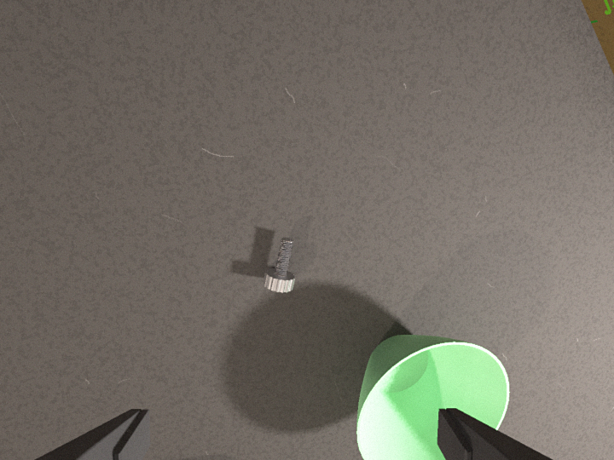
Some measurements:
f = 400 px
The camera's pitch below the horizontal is 68 degrees.
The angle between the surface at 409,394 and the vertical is 31 degrees.
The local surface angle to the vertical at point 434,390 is 30 degrees.
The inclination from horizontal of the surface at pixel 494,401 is 69 degrees.
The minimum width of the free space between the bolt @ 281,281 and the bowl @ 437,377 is 4 inches.
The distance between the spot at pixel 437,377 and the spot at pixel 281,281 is 7 inches.
